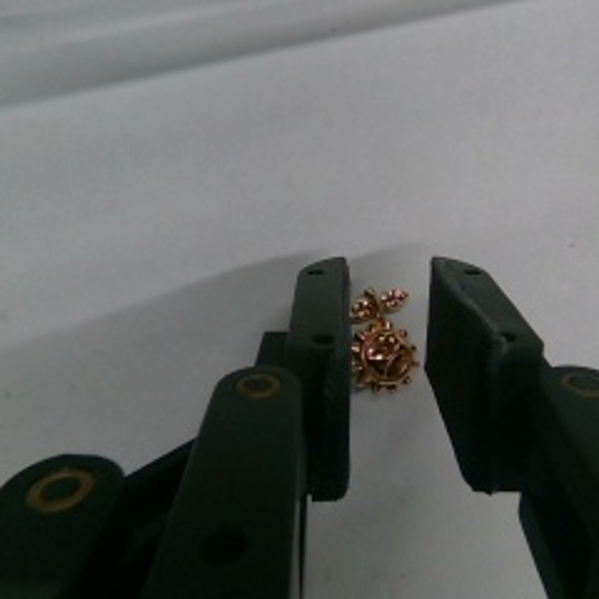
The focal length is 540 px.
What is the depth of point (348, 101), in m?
0.118
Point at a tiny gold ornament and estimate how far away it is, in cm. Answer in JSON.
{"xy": [383, 350], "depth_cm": 11.3}
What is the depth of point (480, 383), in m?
0.078
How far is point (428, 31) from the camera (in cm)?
12.5
